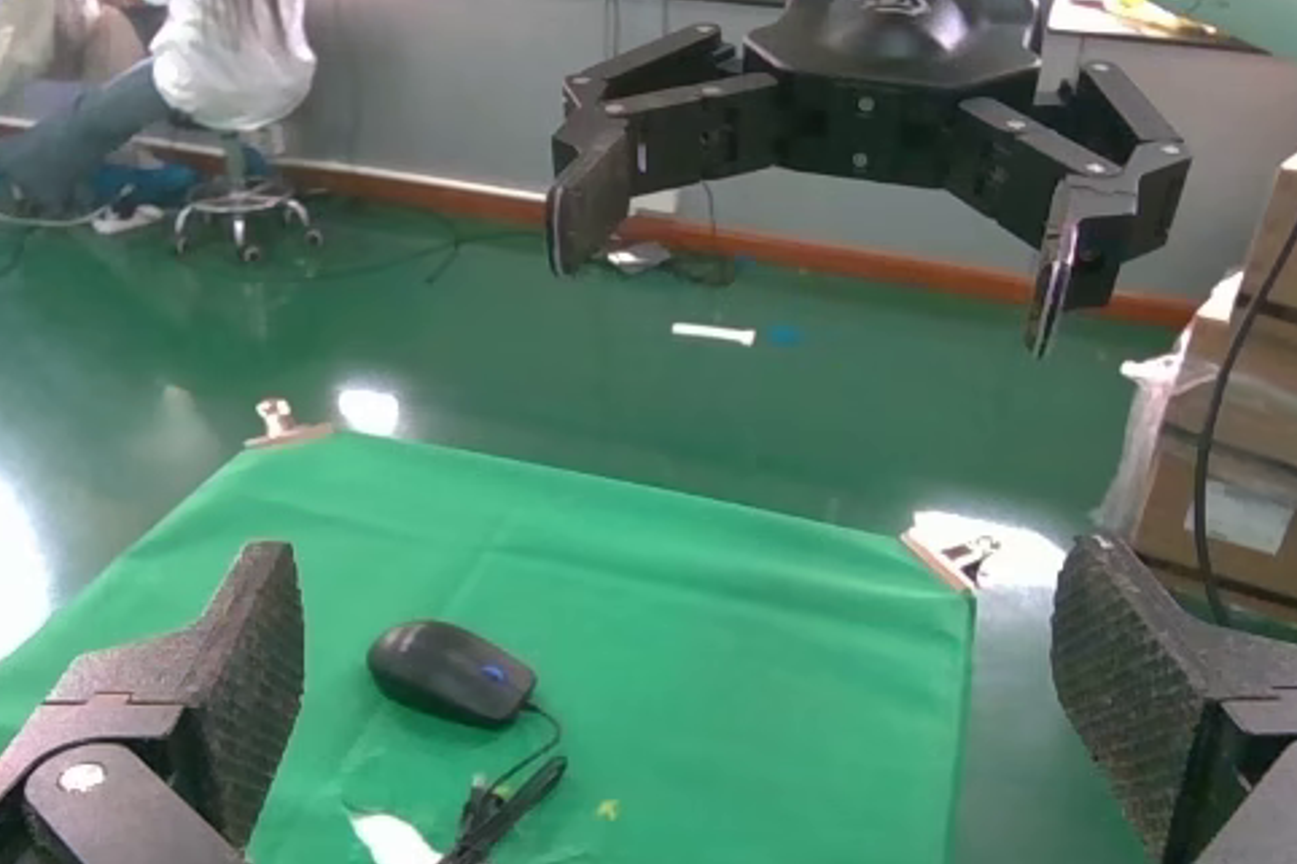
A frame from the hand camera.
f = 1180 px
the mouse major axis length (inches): 3.8
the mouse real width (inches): 2.1
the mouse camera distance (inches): 26.9
